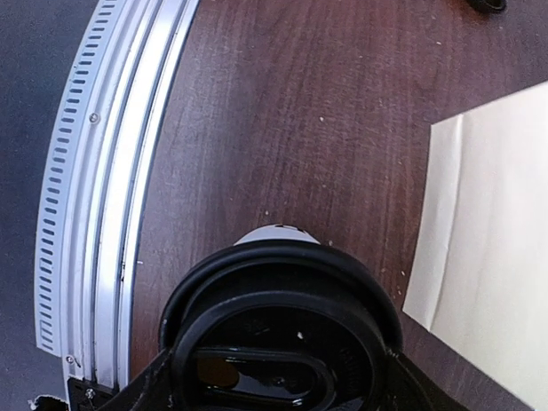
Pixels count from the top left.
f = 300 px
The distance from the camera to the spot at (127,99) is 27.0 cm.
Between the spot at (532,136) and the spot at (127,99), the distance is 35.5 cm.
The distance of the spot at (102,365) from the spot at (257,346) is about 30.4 cm.
